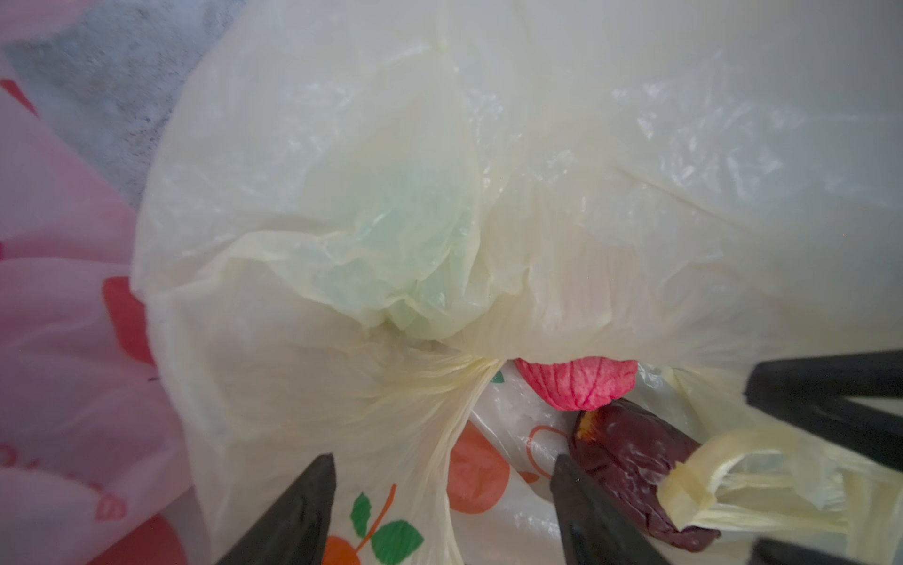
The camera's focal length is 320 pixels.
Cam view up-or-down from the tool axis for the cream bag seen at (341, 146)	up
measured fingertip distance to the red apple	8.9 centimeters
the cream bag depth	8.0 centimeters
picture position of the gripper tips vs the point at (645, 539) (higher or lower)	higher
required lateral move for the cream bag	left
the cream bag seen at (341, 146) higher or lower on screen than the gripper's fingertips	higher
